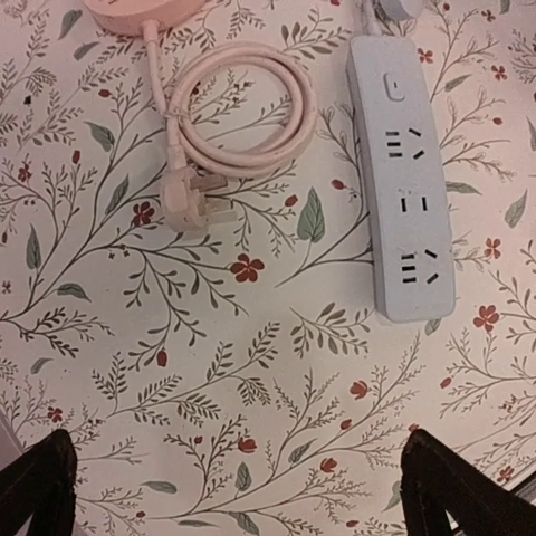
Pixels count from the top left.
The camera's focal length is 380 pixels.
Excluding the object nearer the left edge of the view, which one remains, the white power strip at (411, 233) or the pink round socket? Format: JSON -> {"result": "the white power strip"}
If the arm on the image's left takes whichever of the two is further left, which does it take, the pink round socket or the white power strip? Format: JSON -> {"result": "the pink round socket"}
